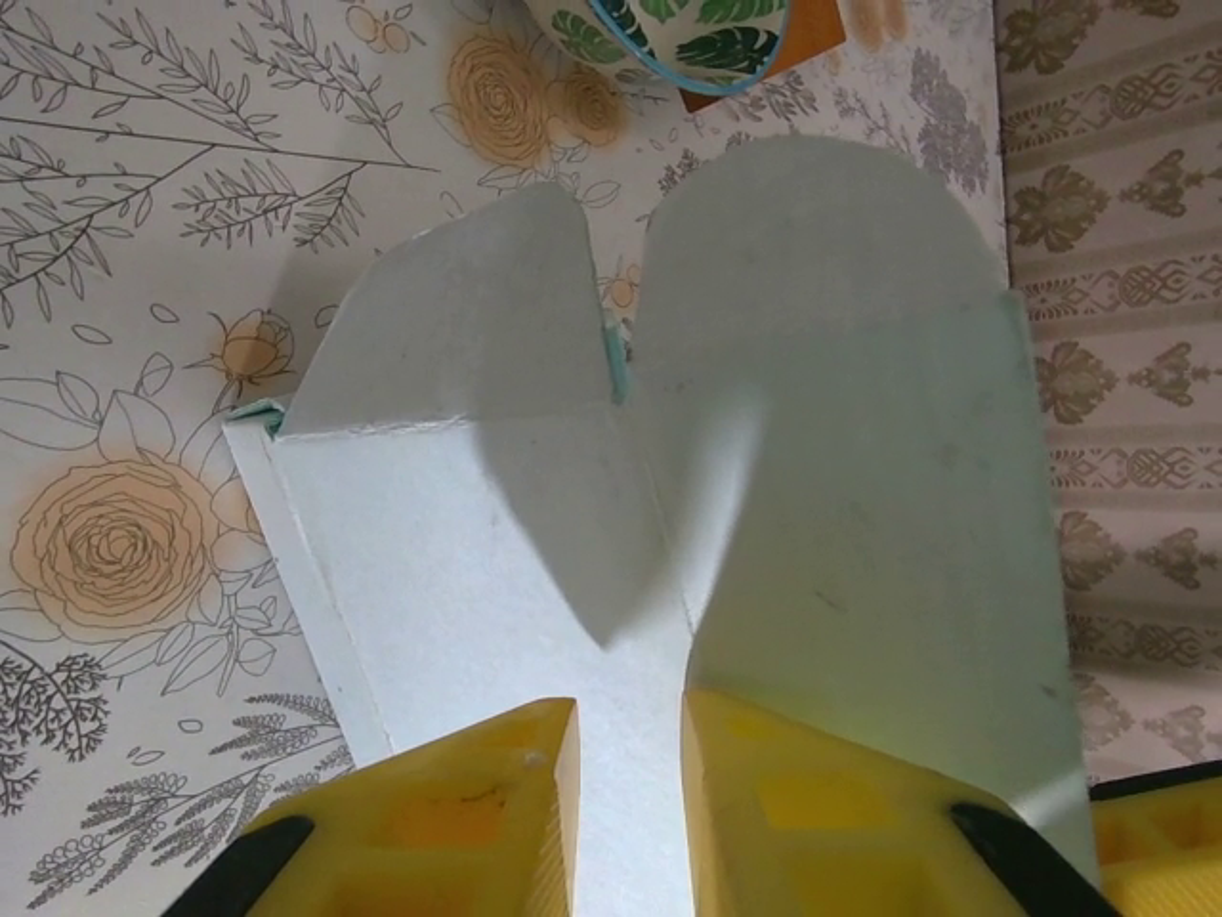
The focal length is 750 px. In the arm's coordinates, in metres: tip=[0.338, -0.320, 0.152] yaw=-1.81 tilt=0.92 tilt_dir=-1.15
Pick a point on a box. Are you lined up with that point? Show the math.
Box: at (841, 423)
Going straight down, the gripper lands at: (250, 623)
Error right in the picture ≈ 0.004 m
Error up in the picture ≈ 0.037 m
Picture right, in the arm's axes = (cos(yaw), sin(yaw)) = (cos(-1.81), sin(-1.81)) = (-0.237, -0.972)
Picture up, in the arm's axes = (-sin(yaw), cos(yaw)) = (0.972, -0.237)
Move = error right × picture right + error up × picture up = 0.004 × (-0.237, -0.972) + 0.037 × (0.972, -0.237) = (0.035, -0.013) m
Target = tip + move = (0.338, -0.320) + (0.035, -0.013) = (0.373, -0.333) m
Length of the move = √(0.035² + (-0.013)²) = 0.037 m
Lined up (within 0.02 m)? 0.037 ≥ 0.02, so no
